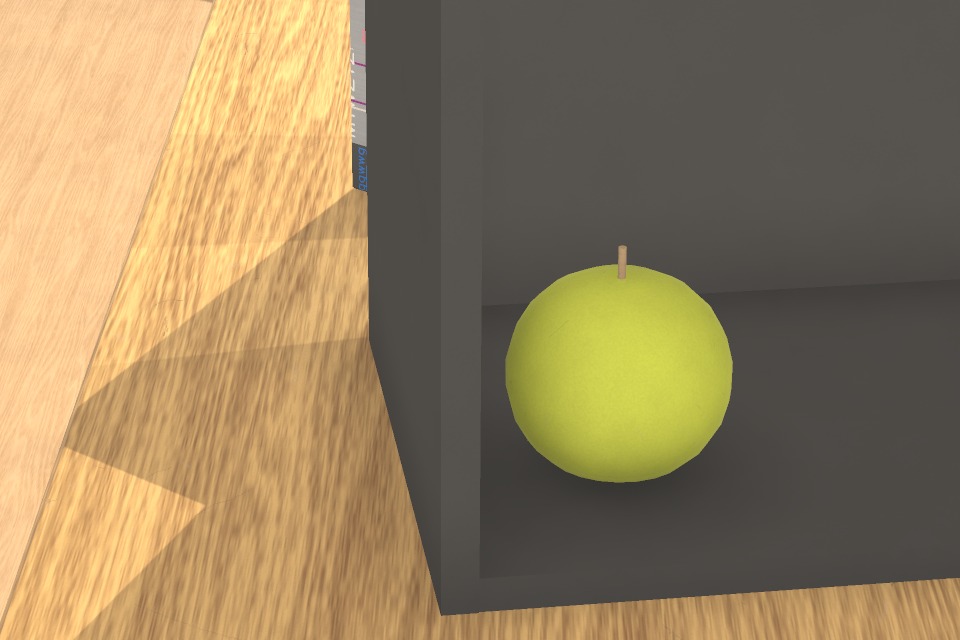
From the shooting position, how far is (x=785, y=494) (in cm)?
81.3

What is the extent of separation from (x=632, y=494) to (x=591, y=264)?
14.8 centimetres

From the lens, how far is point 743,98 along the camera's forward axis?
0.923 meters

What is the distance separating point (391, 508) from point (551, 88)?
0.171m

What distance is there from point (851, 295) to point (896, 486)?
0.480ft

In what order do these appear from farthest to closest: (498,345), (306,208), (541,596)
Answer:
(306,208) > (498,345) > (541,596)

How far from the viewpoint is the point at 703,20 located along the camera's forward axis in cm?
90.8

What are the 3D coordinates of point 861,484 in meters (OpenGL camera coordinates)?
(0.119, -0.051, -0.820)

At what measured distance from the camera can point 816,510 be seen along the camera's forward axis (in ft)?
2.638

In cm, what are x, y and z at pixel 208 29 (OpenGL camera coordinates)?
(-13.0, 14.0, -125.9)

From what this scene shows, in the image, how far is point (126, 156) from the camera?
9.422 ft

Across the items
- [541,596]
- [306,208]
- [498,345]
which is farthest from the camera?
[306,208]

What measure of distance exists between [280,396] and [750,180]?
0.186 metres

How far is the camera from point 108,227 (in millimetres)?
2688

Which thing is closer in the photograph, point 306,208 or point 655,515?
point 655,515

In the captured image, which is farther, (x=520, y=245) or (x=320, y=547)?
(x=520, y=245)

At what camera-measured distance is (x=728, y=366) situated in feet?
2.638

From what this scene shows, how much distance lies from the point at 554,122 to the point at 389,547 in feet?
0.610

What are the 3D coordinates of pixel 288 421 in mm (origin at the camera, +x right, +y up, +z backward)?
(-64, -34, -882)

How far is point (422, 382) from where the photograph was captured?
78.1 cm

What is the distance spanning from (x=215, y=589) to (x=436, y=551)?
0.068 meters

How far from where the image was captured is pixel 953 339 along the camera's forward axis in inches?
36.13

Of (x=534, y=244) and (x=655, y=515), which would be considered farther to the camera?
(x=534, y=244)
